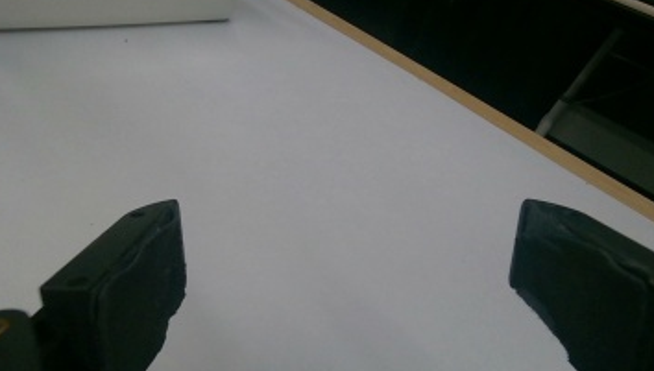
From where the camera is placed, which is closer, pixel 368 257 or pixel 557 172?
pixel 368 257

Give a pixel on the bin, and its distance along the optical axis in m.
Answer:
[78,0], 0.315 m

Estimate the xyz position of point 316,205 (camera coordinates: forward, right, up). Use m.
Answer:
(0.251, -0.007, -0.013)

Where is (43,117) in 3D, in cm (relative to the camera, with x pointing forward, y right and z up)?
(23.9, -17.5, 4.2)

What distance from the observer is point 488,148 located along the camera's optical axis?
14.95 inches

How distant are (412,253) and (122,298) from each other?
0.657 ft

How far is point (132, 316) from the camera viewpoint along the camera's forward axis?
0.069m

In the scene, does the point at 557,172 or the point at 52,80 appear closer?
the point at 52,80

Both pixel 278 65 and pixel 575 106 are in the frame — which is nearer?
pixel 278 65

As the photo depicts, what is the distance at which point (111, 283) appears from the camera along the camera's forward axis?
0.204ft

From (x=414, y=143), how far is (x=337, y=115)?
0.232 ft

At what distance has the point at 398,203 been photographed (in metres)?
0.277

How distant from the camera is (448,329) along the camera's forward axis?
0.210 meters

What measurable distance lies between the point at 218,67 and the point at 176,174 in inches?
5.86

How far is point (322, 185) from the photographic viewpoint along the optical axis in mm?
268

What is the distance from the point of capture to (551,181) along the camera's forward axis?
0.365 meters

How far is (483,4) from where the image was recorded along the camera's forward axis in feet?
5.217

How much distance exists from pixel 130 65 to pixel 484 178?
0.987 ft
